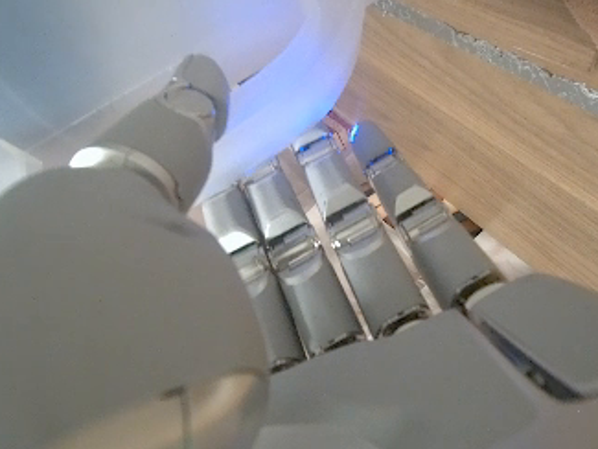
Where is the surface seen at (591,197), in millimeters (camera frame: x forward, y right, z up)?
(320, 241, 20)

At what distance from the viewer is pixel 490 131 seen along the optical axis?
15.04 inches

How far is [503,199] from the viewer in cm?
43.7

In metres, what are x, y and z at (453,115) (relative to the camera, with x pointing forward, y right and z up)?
(0.418, 0.161, 0.103)

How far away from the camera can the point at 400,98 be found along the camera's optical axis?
49.2 cm

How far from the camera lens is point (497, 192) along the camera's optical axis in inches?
17.28

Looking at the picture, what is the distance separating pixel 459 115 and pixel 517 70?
0.105 metres

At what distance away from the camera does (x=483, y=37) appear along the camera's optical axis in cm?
31.6

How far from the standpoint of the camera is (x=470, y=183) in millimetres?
475

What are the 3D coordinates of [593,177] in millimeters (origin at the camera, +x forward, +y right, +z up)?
(305, 230, 33)

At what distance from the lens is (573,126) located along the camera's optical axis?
0.953 feet

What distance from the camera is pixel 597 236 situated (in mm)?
343

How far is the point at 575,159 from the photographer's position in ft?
1.012
